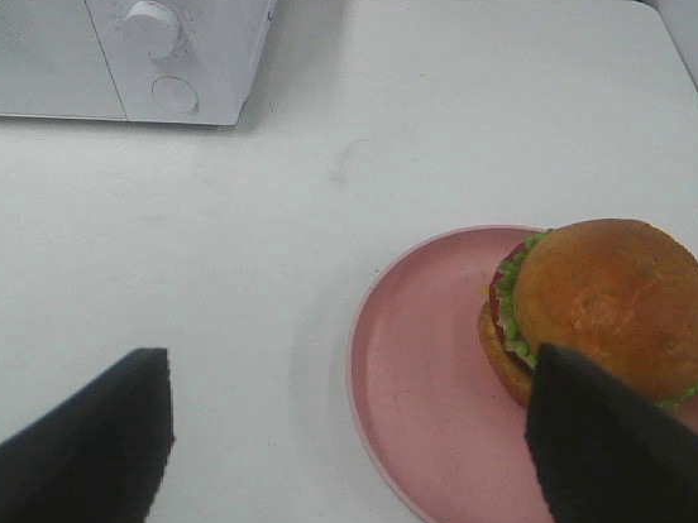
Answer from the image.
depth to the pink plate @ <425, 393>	384 mm.
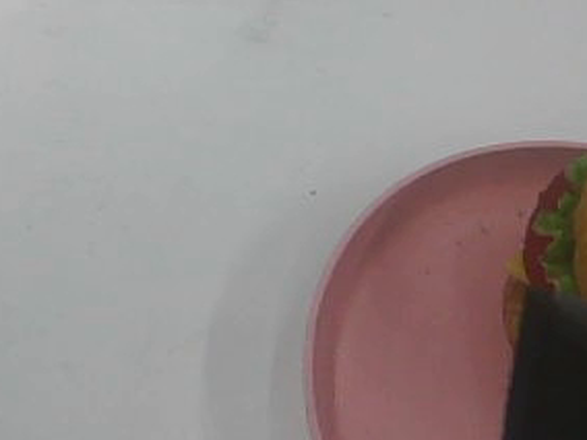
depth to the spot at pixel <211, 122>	468 mm.
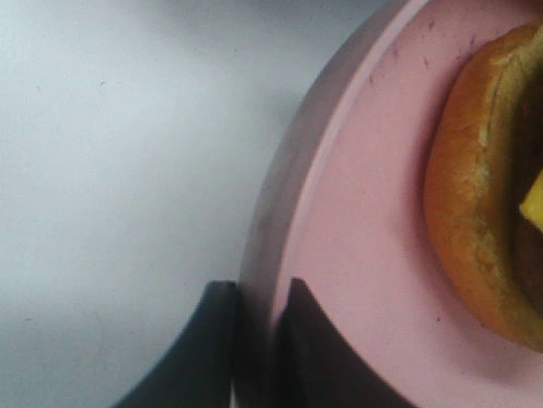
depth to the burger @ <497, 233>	151 mm.
